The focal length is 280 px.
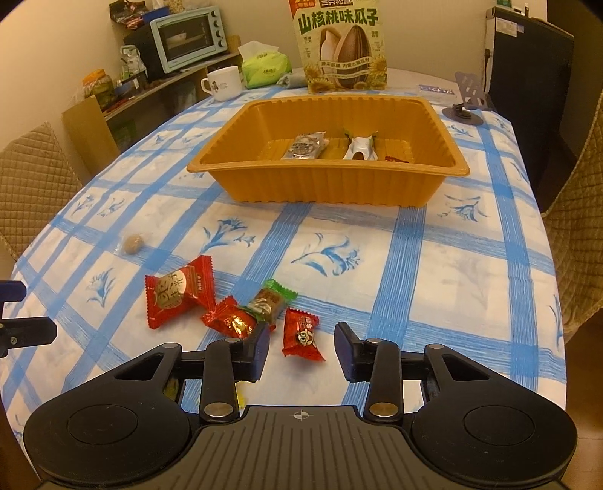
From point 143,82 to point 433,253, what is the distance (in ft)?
4.320

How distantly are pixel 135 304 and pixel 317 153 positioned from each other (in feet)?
0.896

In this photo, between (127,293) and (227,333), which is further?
(127,293)

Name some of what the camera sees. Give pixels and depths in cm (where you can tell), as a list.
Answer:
- white tablecloth (452, 271): 22.0 cm
- dark cabinet (531, 71)

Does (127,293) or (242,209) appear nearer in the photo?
(127,293)

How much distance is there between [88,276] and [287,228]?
0.835ft

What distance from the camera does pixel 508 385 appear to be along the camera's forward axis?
2.18 inches

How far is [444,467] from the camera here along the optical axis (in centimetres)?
3.6

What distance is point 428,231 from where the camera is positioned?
9.92 inches

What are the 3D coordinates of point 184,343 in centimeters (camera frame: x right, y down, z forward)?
(-9.5, 6.7, 20.9)

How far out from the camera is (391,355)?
81mm

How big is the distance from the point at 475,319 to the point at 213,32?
1634 millimetres

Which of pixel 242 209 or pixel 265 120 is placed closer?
pixel 242 209

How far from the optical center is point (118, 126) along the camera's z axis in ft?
3.567

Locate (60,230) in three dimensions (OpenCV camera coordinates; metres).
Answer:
(-0.430, -0.055, 0.367)

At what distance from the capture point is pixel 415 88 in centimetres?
56.0

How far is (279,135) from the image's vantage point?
40.6 cm

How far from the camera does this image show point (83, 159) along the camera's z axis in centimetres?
96.9
